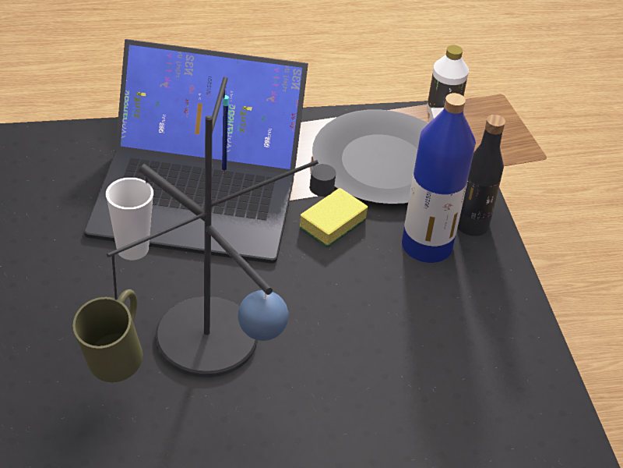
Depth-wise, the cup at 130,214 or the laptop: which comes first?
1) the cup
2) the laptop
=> 1
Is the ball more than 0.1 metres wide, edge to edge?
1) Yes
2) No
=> 2
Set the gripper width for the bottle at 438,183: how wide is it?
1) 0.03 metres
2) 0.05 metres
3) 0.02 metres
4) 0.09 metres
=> 4
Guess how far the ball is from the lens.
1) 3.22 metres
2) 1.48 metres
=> 2
